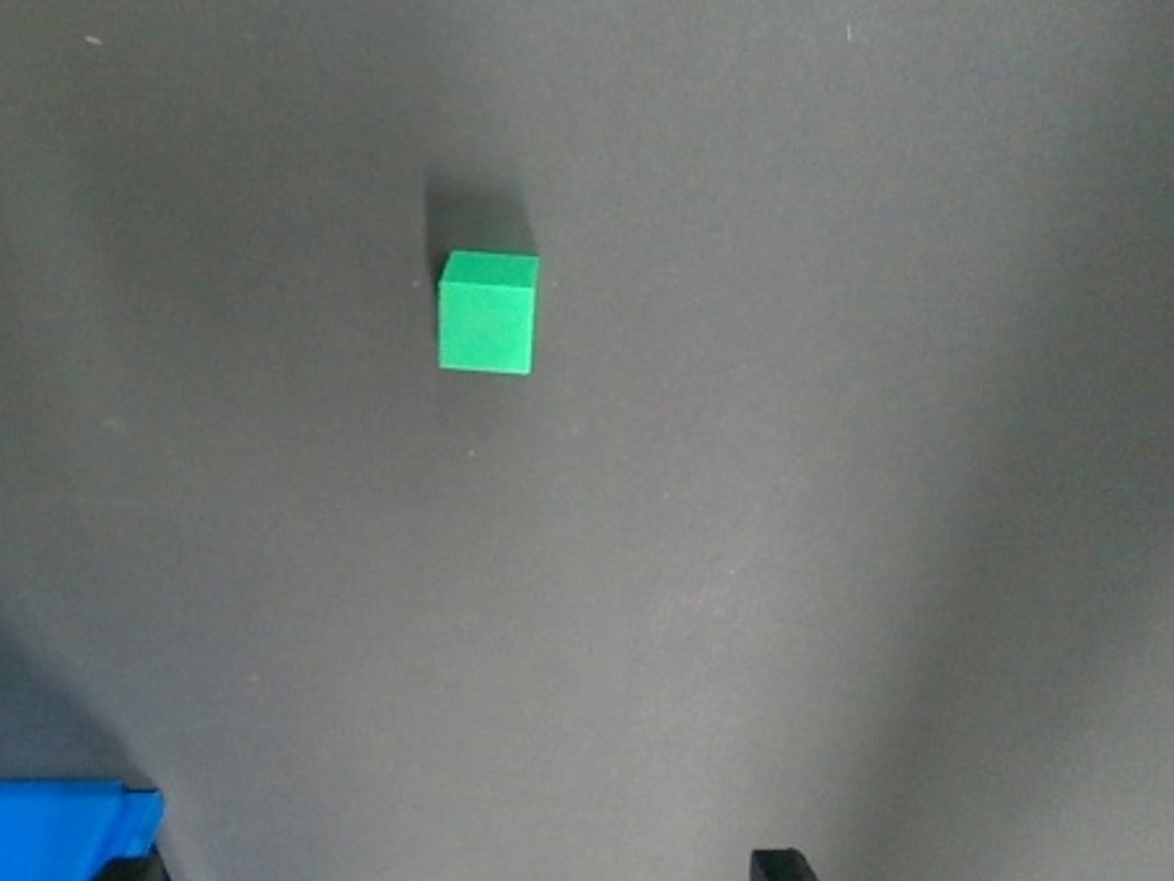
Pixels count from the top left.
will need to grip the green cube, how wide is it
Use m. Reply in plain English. 0.036 m wide.
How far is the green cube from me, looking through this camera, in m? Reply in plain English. The depth is 0.371 m.
